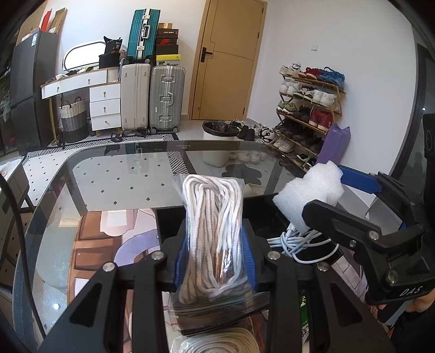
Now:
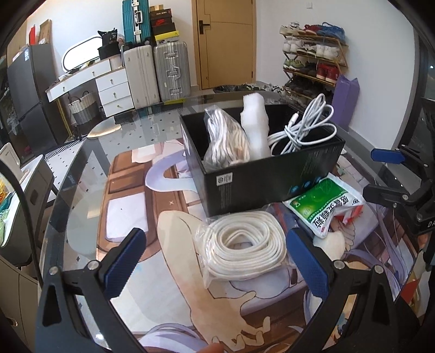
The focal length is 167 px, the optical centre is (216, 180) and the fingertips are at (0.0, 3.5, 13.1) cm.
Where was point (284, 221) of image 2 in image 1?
[260, 333]
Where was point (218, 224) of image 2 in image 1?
[193, 345]
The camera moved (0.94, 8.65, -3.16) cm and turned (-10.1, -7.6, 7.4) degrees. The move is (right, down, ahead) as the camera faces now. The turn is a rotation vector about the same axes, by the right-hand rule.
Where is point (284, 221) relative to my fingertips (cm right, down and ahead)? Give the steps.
In image 1: (260, 333)
Lens distortion: too large to triangulate
Depth by eye ≈ 16.2 cm
Right of the camera ≈ 7.1 cm
Down from the camera ≈ 4.3 cm
From the fingertips = (right, down, depth) - fingertips = (7.1, 4.3, 16.2) - (0.0, 3.5, 13.1) = (7.1, 0.8, 3.1) cm
Would closing now pinch that exact spot? no
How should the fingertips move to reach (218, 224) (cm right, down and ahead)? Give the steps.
In image 1: (193, 345)
Lens distortion: too large to triangulate
Depth by eye ≈ 14.3 cm
Right of the camera = (x - centre x) · depth / focal length = (218 - 216) · 14.3 / 167 = 0.2 cm
Down from the camera = (y - centre y) · depth / focal length = (224 - 180) · 14.3 / 167 = 3.8 cm
From the fingertips = (right, down, depth) - fingertips = (0.2, 3.8, 14.3) - (0.0, 3.5, 13.1) = (0.2, 0.3, 1.2) cm
Would closing now pinch that exact spot? maybe
